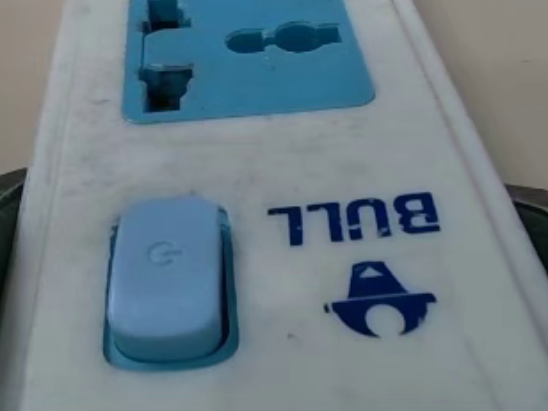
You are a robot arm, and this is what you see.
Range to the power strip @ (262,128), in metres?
0.083 metres
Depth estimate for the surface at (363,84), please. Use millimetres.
89 millimetres
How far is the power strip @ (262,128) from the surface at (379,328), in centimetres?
2.8 centimetres
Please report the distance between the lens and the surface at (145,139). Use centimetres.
8.2 centimetres
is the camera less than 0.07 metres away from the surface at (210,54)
no
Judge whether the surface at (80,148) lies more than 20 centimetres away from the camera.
no
